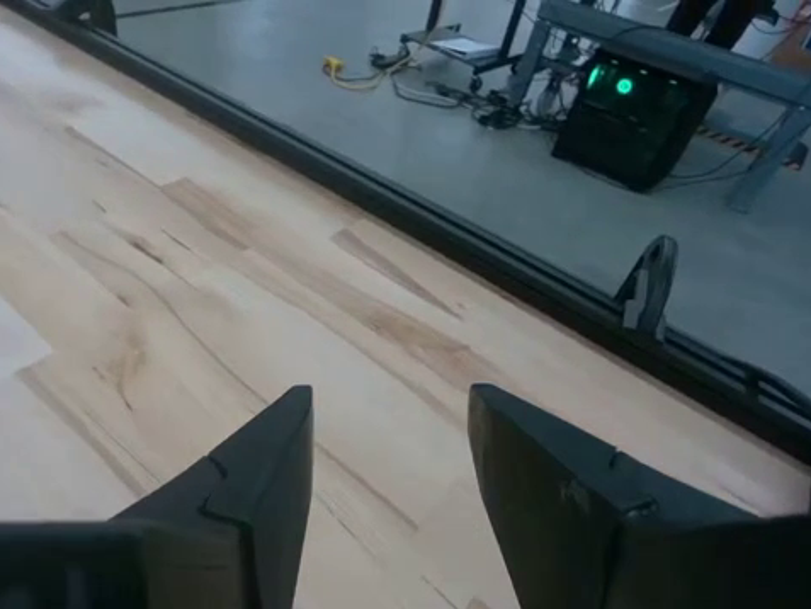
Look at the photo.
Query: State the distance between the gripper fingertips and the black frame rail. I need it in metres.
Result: About 0.290 meters.
